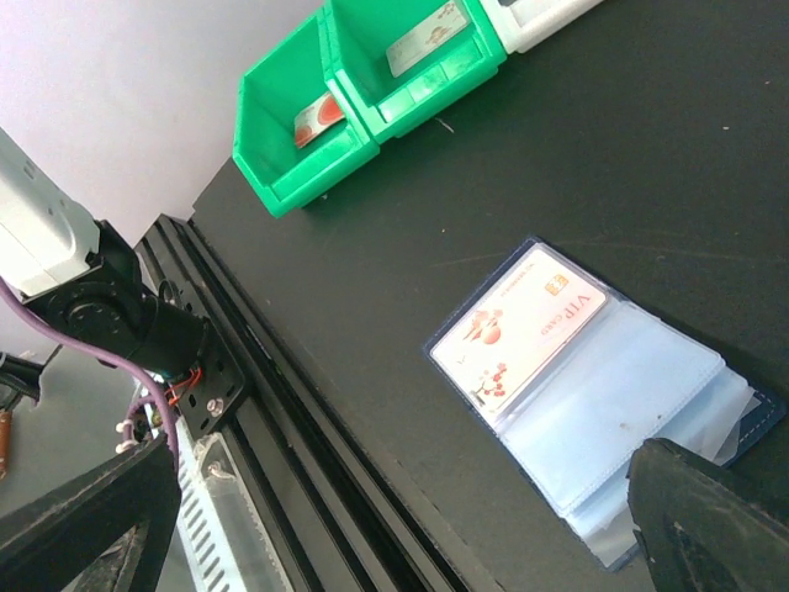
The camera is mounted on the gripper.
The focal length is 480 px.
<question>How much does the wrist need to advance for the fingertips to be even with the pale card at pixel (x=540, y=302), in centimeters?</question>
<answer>Counting only the direction the gripper points, the pale card at pixel (x=540, y=302) is ahead of the jaw tips by 17.4 cm.</answer>
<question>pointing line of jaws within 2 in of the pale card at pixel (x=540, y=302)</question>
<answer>No</answer>
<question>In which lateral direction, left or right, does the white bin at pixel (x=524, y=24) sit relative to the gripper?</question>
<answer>Relative to the gripper, the white bin at pixel (x=524, y=24) is on the right.</answer>
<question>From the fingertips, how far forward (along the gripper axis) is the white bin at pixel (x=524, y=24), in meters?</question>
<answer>The remaining forward travel before the fingers are even with the white bin at pixel (x=524, y=24) is 0.330 m.</answer>
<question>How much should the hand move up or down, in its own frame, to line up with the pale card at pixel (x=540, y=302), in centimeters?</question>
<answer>In the gripper frame, the vertical correction needed to align with the pale card at pixel (x=540, y=302) is 5.0 cm down.</answer>
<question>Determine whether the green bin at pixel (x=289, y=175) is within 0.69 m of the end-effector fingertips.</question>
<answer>Yes</answer>
